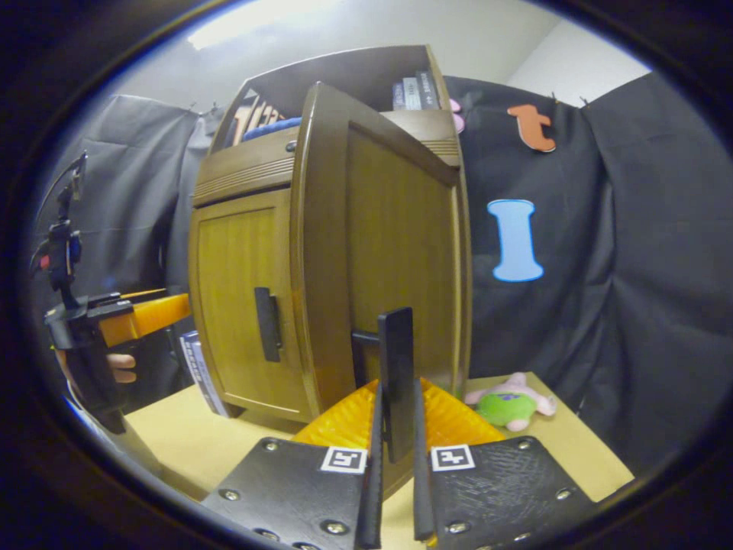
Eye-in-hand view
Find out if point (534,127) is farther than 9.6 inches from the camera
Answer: Yep
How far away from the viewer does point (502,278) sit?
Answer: Around 24.6 inches
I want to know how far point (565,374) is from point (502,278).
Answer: Around 19.3 inches
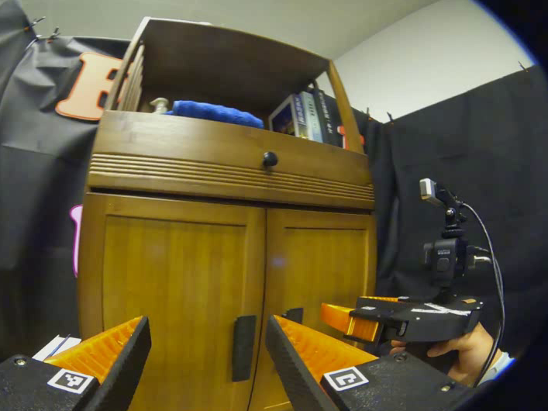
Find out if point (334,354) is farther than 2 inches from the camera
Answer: Yep
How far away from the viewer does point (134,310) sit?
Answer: Around 10.1 inches
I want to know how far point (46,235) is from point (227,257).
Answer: Around 19.9 inches
